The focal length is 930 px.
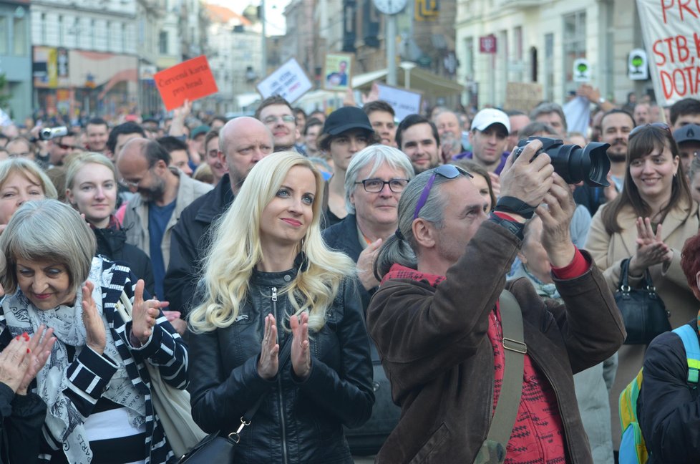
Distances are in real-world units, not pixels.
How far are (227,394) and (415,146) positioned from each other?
13.5 ft

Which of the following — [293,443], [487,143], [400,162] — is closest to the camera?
[293,443]

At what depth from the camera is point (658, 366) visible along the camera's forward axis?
3.40 metres

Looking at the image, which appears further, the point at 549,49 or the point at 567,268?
the point at 549,49

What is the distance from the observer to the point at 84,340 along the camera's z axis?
3.79 metres

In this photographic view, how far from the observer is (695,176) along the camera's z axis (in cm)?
562

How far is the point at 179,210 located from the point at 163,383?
324cm

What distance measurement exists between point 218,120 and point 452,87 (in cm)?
1639

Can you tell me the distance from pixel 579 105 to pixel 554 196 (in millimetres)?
9463

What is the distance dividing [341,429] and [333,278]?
0.62m

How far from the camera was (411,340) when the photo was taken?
297 cm

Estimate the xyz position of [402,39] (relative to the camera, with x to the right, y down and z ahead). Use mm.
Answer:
(2528, -9269, 44562)

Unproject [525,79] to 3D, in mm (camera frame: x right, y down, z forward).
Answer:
(6475, -5654, 34312)

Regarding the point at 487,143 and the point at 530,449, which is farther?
the point at 487,143

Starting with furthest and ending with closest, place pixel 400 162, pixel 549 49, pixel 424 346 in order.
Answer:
pixel 549 49 > pixel 400 162 > pixel 424 346

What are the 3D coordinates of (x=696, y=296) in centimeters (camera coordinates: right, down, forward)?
(134, 25, 359)

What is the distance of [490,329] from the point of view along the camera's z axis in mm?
3107

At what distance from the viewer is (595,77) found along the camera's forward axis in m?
28.1

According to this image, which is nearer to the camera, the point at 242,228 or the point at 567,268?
the point at 567,268

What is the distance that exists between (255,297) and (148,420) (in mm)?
671

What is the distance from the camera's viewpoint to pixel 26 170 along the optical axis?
5.20 m

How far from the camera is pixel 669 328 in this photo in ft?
16.2

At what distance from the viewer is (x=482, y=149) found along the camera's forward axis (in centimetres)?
786
